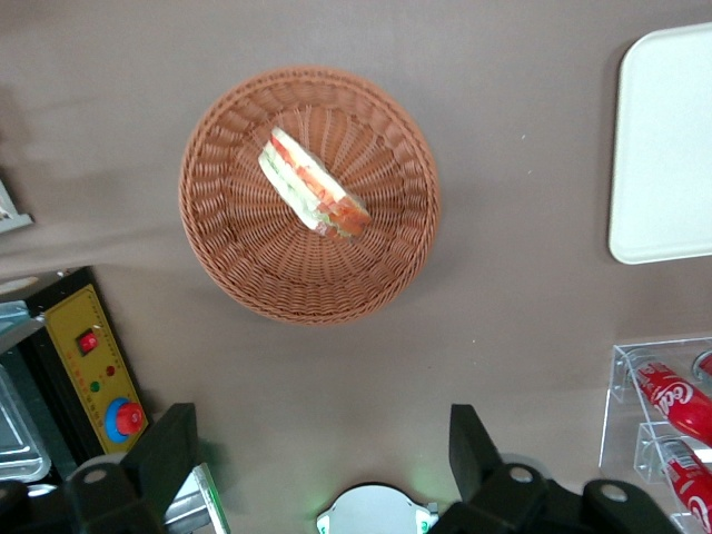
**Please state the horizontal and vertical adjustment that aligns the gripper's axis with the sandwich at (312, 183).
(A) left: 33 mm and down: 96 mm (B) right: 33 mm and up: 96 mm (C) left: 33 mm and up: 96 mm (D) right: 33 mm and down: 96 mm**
C

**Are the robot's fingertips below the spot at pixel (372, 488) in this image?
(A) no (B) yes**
A

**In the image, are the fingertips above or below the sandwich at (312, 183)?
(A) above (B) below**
B

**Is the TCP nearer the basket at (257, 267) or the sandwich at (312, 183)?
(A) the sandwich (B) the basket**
A

